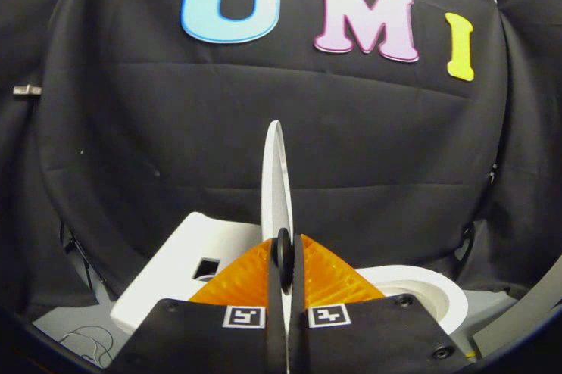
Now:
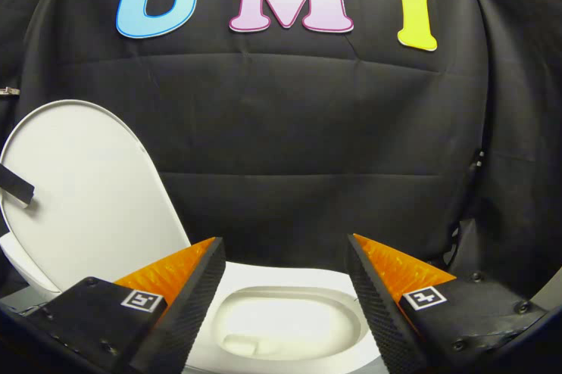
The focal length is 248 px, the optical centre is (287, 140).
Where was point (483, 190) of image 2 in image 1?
[495, 196]
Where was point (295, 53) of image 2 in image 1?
[371, 77]
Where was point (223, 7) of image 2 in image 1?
[303, 21]
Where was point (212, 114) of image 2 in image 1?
[295, 131]
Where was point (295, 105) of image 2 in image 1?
[369, 126]
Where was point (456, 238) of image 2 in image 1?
[468, 235]
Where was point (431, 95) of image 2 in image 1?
[465, 118]
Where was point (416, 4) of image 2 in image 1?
[462, 38]
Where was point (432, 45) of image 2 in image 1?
[471, 76]
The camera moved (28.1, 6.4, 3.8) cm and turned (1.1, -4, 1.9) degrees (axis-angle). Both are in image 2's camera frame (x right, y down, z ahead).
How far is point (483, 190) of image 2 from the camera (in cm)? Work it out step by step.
Match in image 1: (495, 196)
Lens distortion: too large to triangulate
Estimated depth ~ 72.5 cm
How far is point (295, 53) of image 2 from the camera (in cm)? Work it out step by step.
Match in image 1: (371, 77)
Lens distortion: too large to triangulate
Estimated depth ~ 66.1 cm
